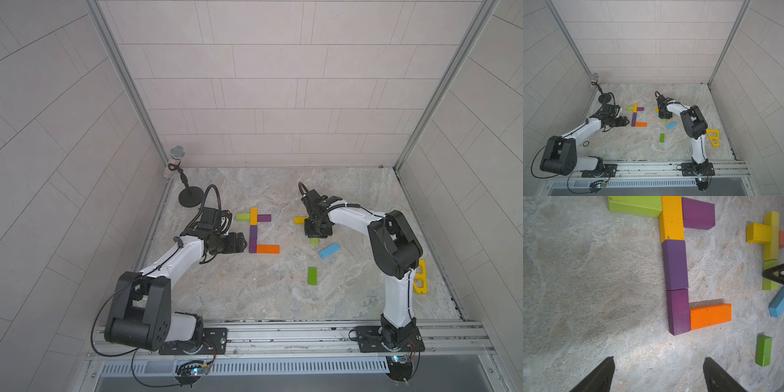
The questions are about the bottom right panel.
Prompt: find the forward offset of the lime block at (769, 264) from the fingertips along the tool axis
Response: About 173 mm.

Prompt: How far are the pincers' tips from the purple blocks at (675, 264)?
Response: 105 mm from the fingertips.

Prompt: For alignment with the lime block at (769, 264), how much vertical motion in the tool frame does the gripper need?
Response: Estimate: 44 mm up.

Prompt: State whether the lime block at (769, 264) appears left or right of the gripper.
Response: My answer: right.

